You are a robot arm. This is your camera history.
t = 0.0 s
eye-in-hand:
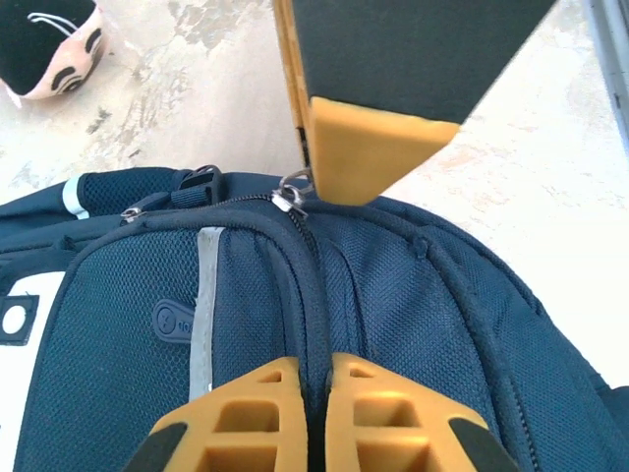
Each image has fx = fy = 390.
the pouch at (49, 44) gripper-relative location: 10.1 in to the left; 3.0 in up; 13.1 in forward
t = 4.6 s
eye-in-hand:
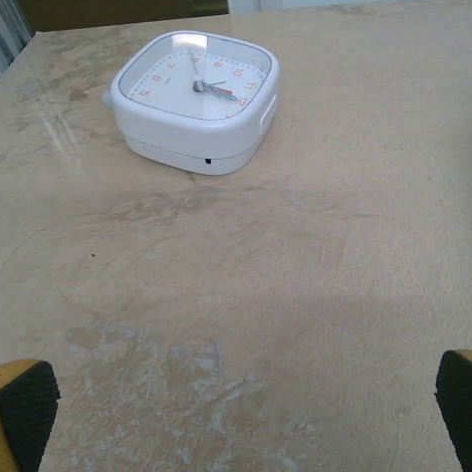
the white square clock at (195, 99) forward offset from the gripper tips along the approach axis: 7.1 in
